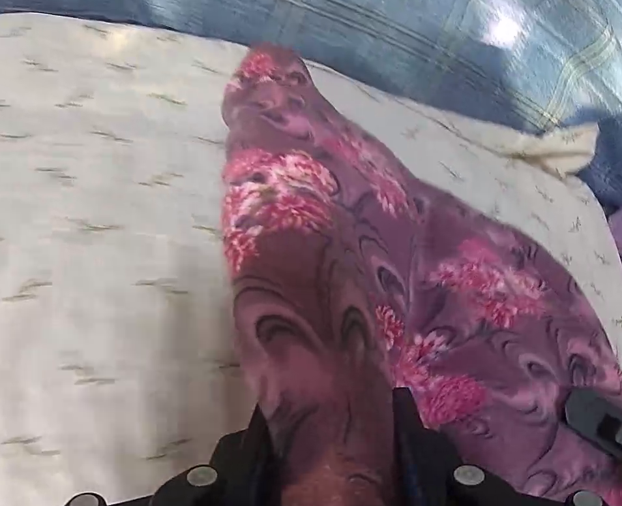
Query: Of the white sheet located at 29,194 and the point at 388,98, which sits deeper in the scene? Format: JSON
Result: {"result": "point at 388,98"}
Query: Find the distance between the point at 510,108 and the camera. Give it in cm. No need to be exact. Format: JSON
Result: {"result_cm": 41}
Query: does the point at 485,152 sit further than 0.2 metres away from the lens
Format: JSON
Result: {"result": true}
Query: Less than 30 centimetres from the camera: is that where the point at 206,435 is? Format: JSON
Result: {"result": true}
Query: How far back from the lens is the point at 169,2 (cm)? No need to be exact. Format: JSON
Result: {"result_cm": 30}
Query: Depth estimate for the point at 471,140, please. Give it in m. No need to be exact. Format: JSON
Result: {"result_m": 0.40}
